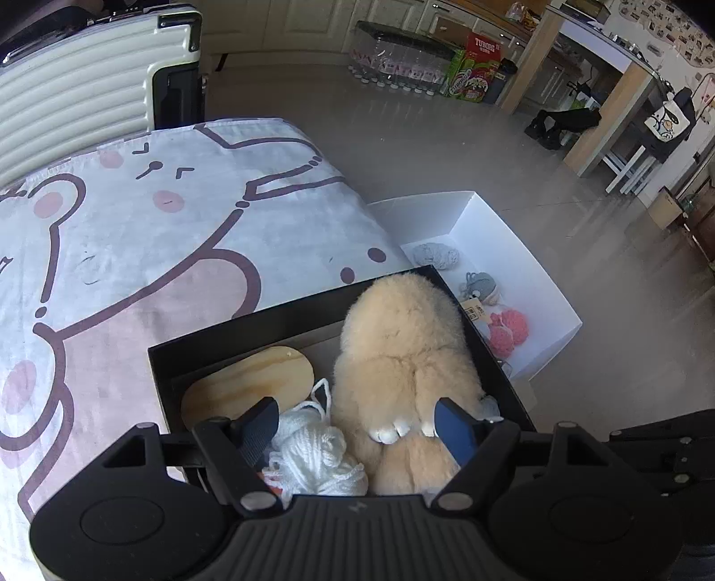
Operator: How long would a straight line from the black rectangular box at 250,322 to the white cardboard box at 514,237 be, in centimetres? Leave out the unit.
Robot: 49.9
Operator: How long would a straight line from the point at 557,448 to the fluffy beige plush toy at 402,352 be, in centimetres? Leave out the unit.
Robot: 12.4
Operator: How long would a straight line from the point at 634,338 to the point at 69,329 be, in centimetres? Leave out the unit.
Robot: 114.5
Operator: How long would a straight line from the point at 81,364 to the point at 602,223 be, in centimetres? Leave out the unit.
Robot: 154.2
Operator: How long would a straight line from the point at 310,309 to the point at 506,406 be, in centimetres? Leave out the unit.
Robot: 14.8
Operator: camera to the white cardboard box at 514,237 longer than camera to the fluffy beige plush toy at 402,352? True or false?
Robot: True.
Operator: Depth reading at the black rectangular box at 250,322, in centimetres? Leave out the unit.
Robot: 18.6
